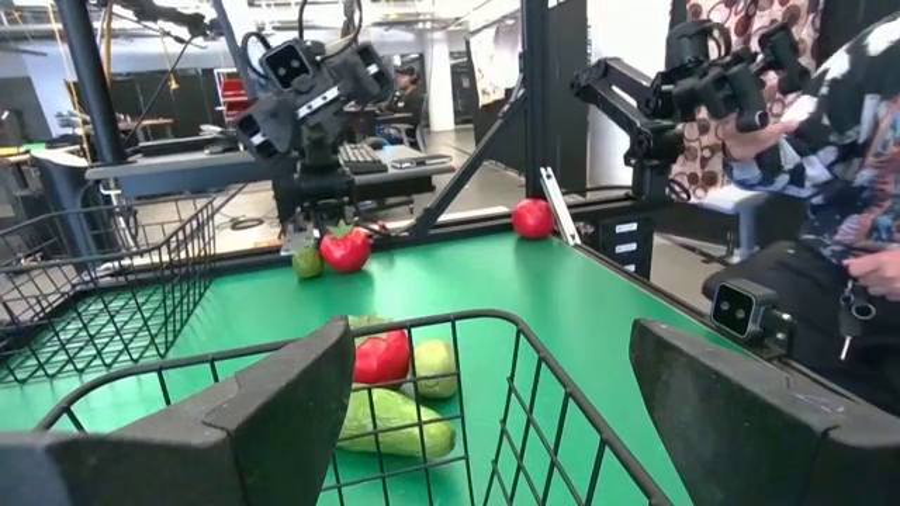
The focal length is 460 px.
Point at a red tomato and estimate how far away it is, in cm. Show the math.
Position in the image: (532, 212)
Opposite edges: (512, 218), (553, 218)
Size in the image = 553 - 512 = 41 px
Real size ≈ 6.7 cm
Depth = focal length * real size / size in the image = 460 * 6.7 / 41 = 75.2 cm
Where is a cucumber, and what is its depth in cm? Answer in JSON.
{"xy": [395, 406], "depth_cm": 32.2}
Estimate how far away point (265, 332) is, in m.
0.541
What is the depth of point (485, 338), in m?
0.483
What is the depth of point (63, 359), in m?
0.507
